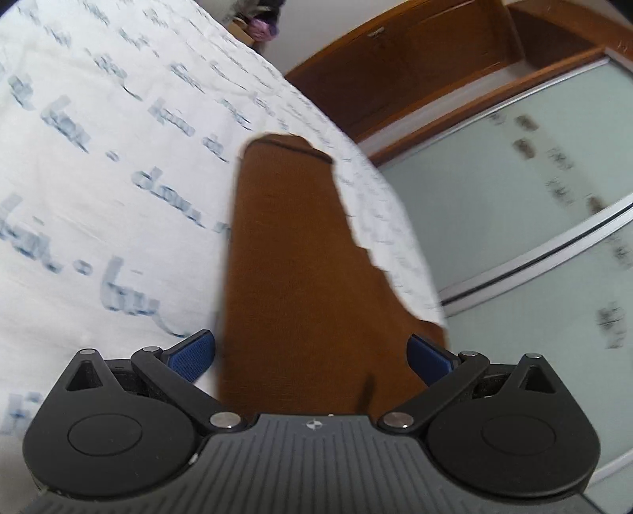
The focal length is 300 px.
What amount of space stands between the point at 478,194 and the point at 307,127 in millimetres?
919

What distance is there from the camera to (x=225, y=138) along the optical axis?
21.1 cm

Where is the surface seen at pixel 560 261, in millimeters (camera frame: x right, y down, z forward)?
(814, -15, 717)

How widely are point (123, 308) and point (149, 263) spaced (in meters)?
0.03

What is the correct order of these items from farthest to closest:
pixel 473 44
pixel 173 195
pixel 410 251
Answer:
pixel 473 44
pixel 410 251
pixel 173 195

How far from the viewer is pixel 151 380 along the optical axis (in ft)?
0.25

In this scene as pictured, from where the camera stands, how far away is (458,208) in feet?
3.45

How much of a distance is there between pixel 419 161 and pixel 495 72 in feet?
5.35

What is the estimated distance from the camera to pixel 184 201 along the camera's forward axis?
5.99 inches

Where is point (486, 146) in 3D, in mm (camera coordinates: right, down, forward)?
(763, -521, 1053)

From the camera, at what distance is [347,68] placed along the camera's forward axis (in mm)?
1891

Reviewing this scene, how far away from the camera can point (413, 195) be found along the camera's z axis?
1.22 m

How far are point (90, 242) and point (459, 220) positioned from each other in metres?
1.15

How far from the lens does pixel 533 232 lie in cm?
81.2

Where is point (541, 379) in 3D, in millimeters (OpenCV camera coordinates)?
(74, 37, 69)

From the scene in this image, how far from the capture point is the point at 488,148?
1046mm

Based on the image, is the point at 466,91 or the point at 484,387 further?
the point at 466,91

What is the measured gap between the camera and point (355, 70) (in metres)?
1.91

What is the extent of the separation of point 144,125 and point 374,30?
7.472ft

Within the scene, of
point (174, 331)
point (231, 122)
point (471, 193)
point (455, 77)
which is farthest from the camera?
point (455, 77)

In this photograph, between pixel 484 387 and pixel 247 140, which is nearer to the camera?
pixel 484 387

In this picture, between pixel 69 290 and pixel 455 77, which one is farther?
pixel 455 77

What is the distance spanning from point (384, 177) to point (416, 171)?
172 mm
